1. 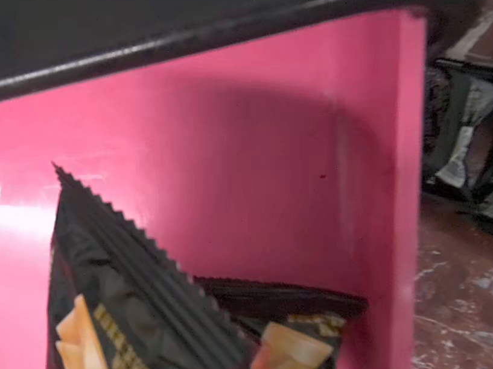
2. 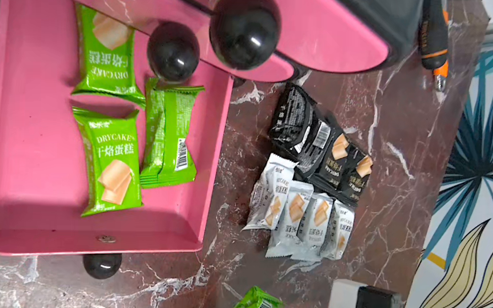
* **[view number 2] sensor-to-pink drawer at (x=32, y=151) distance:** 0.214 m.
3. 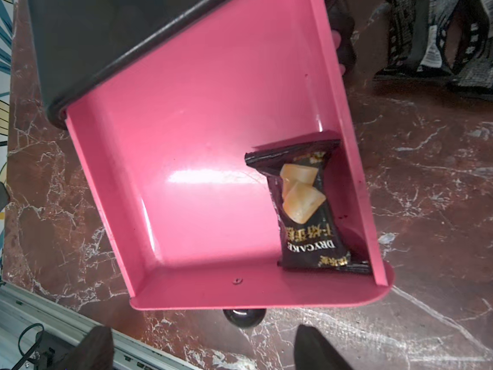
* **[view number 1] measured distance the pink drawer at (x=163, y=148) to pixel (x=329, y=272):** 0.070 m.
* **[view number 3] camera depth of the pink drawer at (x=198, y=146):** 0.198 m.
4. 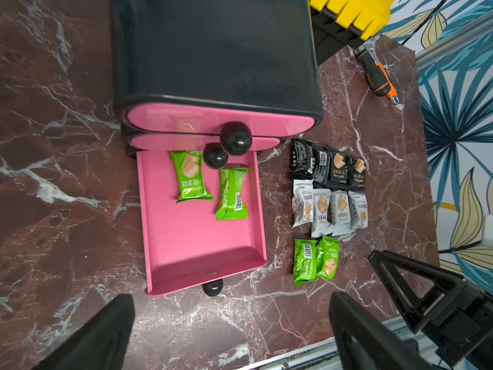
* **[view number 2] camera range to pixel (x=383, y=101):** 0.562 m.
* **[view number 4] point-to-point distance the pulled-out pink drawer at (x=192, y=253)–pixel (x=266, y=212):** 0.148 m.
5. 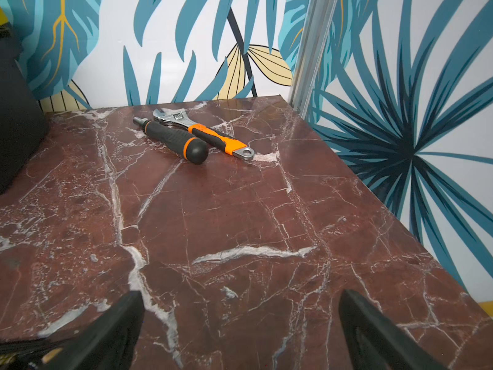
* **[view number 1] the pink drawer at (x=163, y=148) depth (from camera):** 0.147 m.
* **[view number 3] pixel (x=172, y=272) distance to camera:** 0.230 m.
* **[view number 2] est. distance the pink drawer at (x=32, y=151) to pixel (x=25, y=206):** 0.039 m.
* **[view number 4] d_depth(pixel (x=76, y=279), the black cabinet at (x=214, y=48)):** 0.082 m.
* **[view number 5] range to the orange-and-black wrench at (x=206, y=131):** 0.334 m.
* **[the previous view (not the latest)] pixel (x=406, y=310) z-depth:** 0.237 m.
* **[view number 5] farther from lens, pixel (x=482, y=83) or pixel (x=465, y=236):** Pixel (x=465, y=236).
